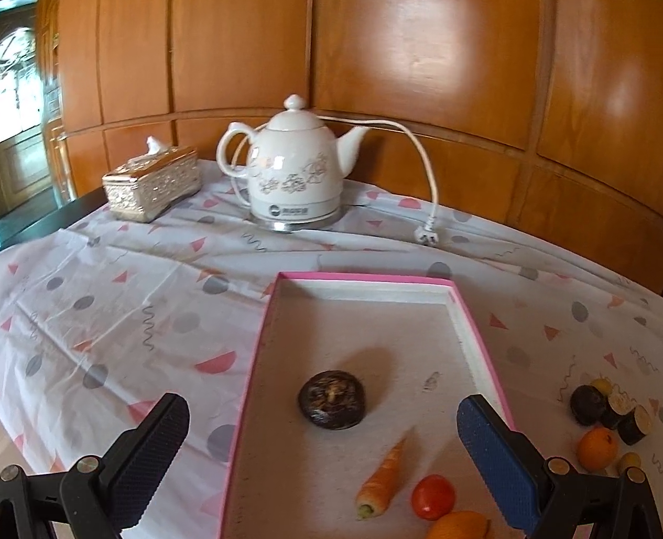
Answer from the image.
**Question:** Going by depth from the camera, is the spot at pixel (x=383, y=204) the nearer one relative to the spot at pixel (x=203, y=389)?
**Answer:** no

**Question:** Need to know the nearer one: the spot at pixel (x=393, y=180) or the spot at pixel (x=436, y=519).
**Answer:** spot at pixel (x=436, y=519)

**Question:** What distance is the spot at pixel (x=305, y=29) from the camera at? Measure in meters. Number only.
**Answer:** 0.455

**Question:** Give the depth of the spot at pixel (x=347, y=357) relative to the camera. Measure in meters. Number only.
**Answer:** 0.269

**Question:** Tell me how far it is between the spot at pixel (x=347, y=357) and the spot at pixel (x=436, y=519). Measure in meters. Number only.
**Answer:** 0.154

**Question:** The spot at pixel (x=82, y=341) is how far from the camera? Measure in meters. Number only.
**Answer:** 0.259

